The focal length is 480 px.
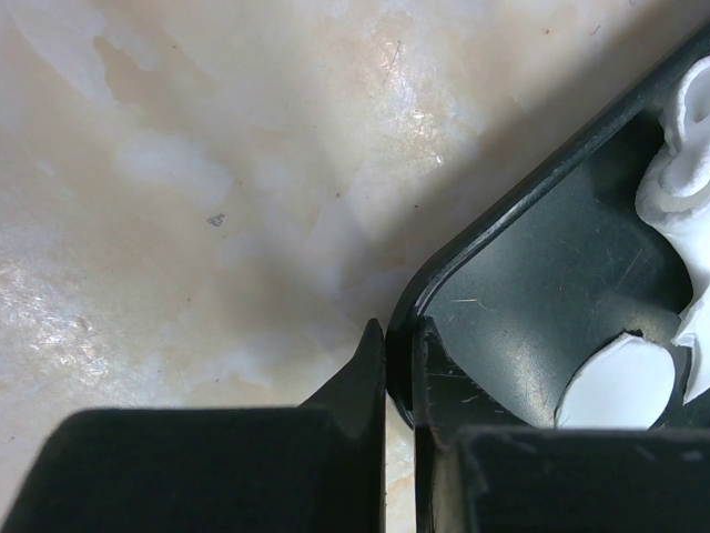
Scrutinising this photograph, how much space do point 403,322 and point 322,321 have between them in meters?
0.03

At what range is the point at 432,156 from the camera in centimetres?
14.0

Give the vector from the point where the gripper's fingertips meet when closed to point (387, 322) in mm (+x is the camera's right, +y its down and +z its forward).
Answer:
(-5, -1, 6)

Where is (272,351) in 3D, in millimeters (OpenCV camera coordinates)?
(-24, 25, 146)

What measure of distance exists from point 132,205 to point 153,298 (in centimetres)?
2.5

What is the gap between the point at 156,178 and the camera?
121 millimetres

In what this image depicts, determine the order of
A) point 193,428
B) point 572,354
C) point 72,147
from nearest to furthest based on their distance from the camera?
point 193,428 < point 72,147 < point 572,354

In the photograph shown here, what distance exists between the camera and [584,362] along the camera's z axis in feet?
0.61

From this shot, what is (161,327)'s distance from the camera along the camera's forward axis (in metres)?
0.13

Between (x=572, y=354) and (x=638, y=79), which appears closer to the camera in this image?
(x=638, y=79)

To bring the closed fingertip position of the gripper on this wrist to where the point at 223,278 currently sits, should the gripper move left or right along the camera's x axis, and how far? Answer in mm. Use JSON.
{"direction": "left", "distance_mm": 51}

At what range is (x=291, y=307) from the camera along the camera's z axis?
0.469 ft

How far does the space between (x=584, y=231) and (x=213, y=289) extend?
0.12 m

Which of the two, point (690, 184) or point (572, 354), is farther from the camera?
point (572, 354)

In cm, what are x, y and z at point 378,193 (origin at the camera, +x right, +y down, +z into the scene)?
(0.7, -2.1, 13.9)

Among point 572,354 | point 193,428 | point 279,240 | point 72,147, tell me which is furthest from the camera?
point 572,354

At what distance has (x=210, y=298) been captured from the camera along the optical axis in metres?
0.14

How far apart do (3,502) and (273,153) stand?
0.12 m

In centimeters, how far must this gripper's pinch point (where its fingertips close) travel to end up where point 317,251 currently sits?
3.6

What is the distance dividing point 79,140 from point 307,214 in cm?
5.5

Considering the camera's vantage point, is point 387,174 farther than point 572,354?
No

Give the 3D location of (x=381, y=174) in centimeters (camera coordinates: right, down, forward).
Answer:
(0.8, -2.6, 13.8)

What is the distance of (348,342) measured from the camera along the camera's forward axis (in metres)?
0.15

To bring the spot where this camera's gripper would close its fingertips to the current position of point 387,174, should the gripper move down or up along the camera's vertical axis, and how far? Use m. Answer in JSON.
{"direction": "up", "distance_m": 0.046}

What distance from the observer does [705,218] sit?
153mm

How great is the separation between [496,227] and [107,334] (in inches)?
4.44

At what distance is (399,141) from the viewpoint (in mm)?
136
